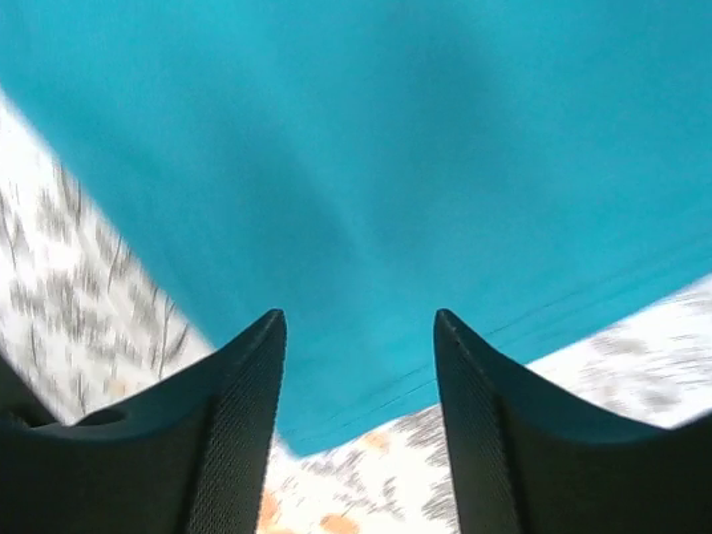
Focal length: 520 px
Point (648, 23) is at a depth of 17.2 cm.
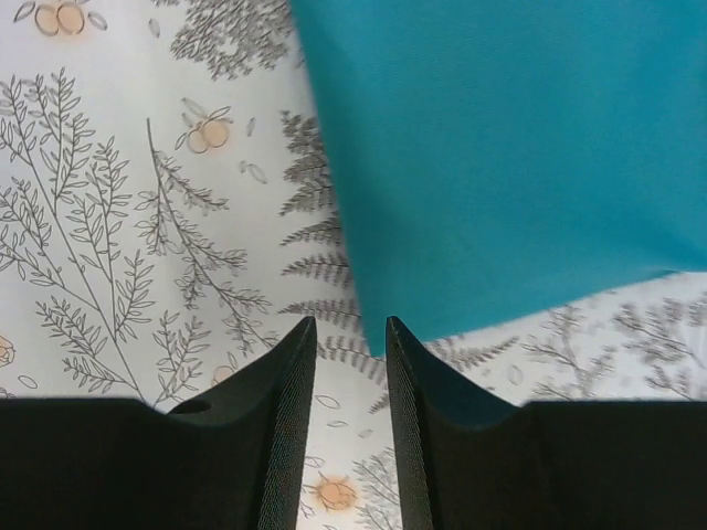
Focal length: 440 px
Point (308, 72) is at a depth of 16.1 cm.
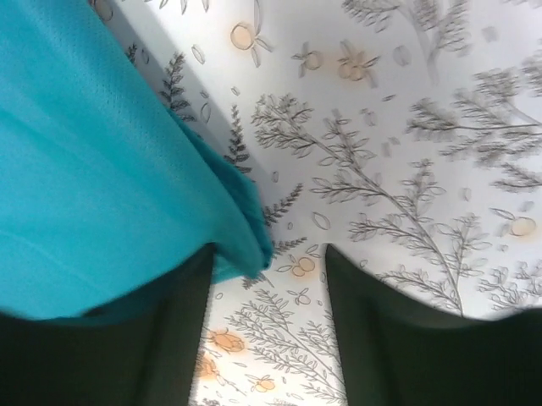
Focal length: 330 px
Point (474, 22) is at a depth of 10.6 cm.
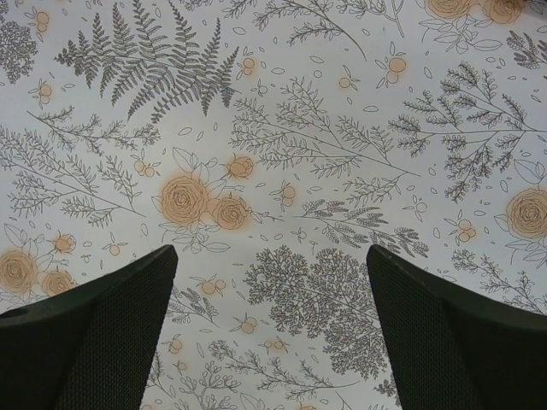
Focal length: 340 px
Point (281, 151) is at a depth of 27.4 cm.
